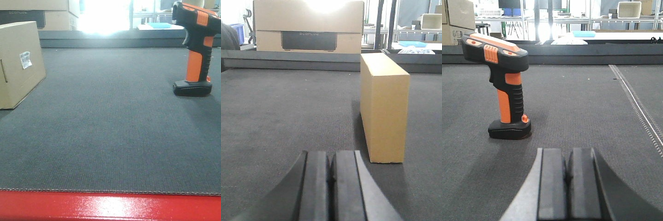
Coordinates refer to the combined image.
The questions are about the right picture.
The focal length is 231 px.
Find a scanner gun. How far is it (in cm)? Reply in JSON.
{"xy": [503, 86], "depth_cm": 40.2}
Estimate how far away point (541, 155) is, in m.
0.105
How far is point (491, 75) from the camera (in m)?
0.400
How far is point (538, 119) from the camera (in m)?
0.511
